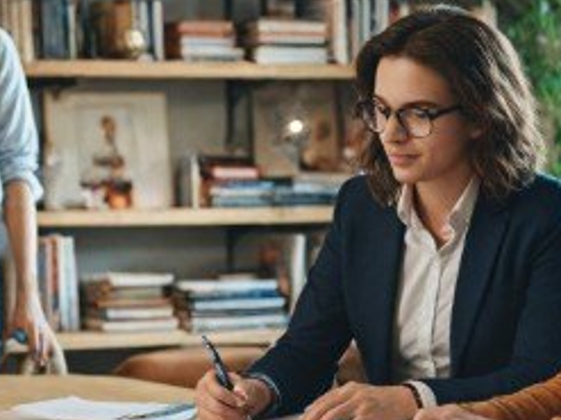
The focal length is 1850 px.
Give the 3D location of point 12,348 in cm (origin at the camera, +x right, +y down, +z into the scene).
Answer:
(-78, 40, 544)

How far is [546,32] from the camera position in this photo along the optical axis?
5827 millimetres

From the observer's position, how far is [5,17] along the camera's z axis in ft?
18.4

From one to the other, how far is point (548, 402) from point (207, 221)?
3.45 metres

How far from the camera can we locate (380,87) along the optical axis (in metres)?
2.77

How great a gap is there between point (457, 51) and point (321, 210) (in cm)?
321

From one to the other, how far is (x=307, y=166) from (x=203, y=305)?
2.11ft

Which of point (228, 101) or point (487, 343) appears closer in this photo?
point (487, 343)

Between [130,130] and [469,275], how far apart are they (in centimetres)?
336

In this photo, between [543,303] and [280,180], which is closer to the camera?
[543,303]

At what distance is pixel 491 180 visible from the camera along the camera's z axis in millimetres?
2750

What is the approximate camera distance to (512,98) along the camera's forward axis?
277 centimetres

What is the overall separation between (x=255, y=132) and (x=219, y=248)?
40 cm

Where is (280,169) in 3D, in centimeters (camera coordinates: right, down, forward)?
(0, -13, 609)

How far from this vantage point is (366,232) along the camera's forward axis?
2.87m

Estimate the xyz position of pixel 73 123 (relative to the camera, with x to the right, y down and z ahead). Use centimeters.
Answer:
(-66, -27, 589)

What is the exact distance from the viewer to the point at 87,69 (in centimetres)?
562

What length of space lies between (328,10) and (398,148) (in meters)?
3.30

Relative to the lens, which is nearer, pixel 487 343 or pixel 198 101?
pixel 487 343

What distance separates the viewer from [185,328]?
5.83m

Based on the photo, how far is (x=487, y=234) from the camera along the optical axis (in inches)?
108
